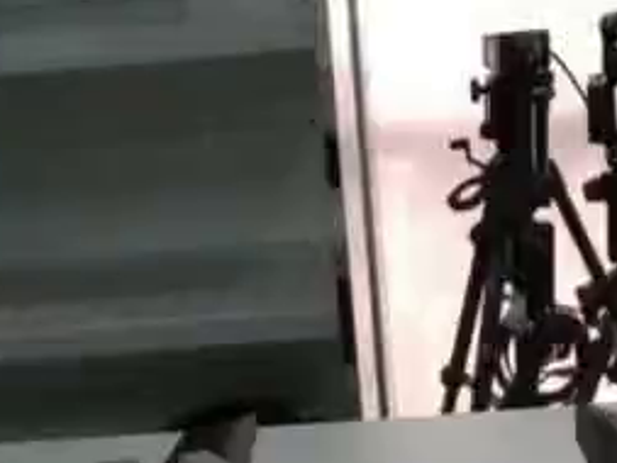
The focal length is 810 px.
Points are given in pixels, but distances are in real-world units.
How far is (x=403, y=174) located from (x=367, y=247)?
0.208m

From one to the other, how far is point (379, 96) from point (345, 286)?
2.234 feet

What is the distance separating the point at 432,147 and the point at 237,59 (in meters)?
0.413

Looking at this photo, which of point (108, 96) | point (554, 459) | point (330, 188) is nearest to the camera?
point (554, 459)

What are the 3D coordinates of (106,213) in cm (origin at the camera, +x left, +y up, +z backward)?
(34.0, 3.0, -143.6)

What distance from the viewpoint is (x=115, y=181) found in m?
1.424

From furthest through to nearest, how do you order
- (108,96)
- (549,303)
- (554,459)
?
(108,96), (549,303), (554,459)

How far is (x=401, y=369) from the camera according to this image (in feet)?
5.291

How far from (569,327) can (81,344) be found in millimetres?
652

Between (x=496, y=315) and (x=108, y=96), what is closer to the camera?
(x=496, y=315)

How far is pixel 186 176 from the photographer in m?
1.408

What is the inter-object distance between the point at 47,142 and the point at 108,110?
0.393 feet

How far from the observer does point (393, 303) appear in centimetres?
158.5

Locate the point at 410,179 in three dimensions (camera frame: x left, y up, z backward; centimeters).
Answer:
(-20.0, 9.9, -154.1)

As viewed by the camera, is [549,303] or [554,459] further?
[549,303]

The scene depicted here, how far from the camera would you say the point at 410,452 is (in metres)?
0.505

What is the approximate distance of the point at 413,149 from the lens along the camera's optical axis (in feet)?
5.038

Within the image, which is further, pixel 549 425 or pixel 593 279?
pixel 593 279

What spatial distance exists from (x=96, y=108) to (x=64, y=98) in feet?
0.180

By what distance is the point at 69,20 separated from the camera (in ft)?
4.623

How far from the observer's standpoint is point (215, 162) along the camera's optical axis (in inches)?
54.99

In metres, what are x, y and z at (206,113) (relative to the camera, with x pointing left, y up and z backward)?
(0.165, 0.195, -1.384)

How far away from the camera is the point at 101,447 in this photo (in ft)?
1.867
